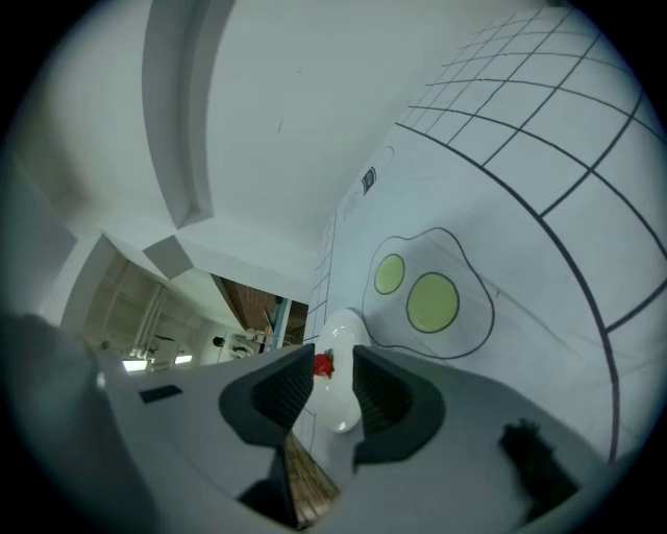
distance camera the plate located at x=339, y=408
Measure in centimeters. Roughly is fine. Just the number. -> 15
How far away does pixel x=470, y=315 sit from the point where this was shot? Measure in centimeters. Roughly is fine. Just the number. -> 8
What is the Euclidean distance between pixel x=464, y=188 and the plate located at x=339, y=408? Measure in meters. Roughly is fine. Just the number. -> 0.26
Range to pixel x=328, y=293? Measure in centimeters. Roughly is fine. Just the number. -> 30
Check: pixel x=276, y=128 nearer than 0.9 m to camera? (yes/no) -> Yes
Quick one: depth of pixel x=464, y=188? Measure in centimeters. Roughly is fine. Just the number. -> 10
